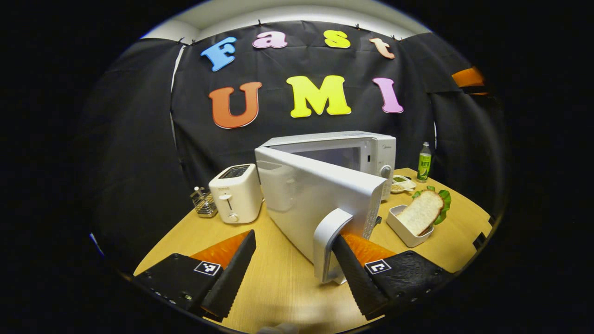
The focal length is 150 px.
Q: How far is the point at x=300, y=59 from the point at x=343, y=116? Measure in centimeters.
A: 48.9 centimeters.
Q: Less than 10 centimeters from the camera: is that where the point at x=298, y=279 is? Return a boolean.
A: False
Q: Estimate how far from the lens the point at x=171, y=138 is. Measure in centimeters.
A: 59.2 centimeters.
